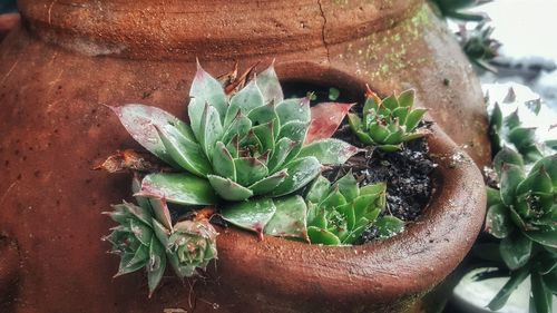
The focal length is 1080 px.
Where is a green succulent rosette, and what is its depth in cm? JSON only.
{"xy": [233, 144], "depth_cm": 38.7}
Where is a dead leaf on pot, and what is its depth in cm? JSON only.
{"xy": [129, 163], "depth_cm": 39.7}
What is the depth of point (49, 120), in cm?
43.0
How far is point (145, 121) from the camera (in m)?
0.399
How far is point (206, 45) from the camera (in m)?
0.431
